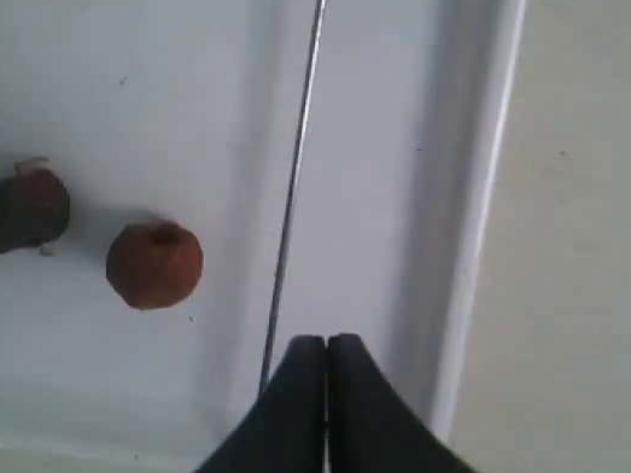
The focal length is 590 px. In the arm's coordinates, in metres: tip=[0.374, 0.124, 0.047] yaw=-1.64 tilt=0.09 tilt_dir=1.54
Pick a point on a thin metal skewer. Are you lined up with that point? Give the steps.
Thin metal skewer: pixel (278, 297)
Spot straight below the gripper: (340, 261)
Offset right in the image ≈ -0.018 m
Offset up in the image ≈ -0.012 m
Image right, in the arm's axes = (cos(yaw), sin(yaw)) = (cos(-1.64), sin(-1.64)) = (-0.069, -0.998)
Image up, in the arm's axes = (-sin(yaw), cos(yaw)) = (0.998, -0.069)
Move = offset right * image right + offset up * image up = -0.018 * (-0.069, -0.998) + (-0.012) * (0.998, -0.069) = (-0.011, 0.019) m
New position = tip + move = (0.374, 0.124) + (-0.011, 0.019) = (0.363, 0.143) m
Distance to move = sqrt((-0.011)^2 + 0.019^2) = 0.022 m
Lined up (within 0.02 m)? 0.022 >= 0.02, so no
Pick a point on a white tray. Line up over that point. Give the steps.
White tray: pixel (144, 69)
Spot straight below the gripper: (340, 261)
Offset right in the image ≈ -0.056 m
Offset up in the image ≈ 0.052 m
Image right, in the arm's axes = (cos(yaw), sin(yaw)) = (cos(-1.64), sin(-1.64)) = (-0.069, -0.998)
Image up, in the arm's axes = (-sin(yaw), cos(yaw)) = (0.998, -0.069)
Move = offset right * image right + offset up * image up = -0.056 * (-0.069, -0.998) + 0.052 * (0.998, -0.069) = (0.056, 0.052) m
New position = tip + move = (0.374, 0.124) + (0.056, 0.052) = (0.430, 0.176) m
Distance to move = sqrt(0.056^2 + 0.052^2) = 0.076 m
Lined up already (within 0.02 m)? 0.076 >= 0.02, so no
